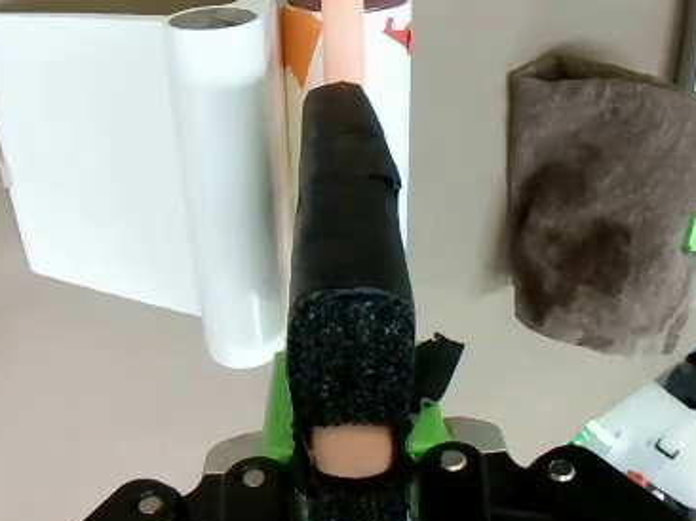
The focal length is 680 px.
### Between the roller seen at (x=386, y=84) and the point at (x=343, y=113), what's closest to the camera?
The point at (x=343, y=113).

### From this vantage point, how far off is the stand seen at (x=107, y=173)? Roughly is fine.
Approx. 211 mm.

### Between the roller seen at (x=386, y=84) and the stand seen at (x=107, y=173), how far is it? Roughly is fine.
Approx. 94 mm.

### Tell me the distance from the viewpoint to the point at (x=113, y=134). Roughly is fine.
Approx. 201 mm.

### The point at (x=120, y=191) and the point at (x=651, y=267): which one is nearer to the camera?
The point at (x=120, y=191).

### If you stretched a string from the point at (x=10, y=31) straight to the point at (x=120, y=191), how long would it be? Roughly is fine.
Approx. 65 mm.

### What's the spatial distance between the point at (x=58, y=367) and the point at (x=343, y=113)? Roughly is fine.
Approx. 192 mm.

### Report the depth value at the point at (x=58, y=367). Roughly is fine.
Approx. 283 mm.

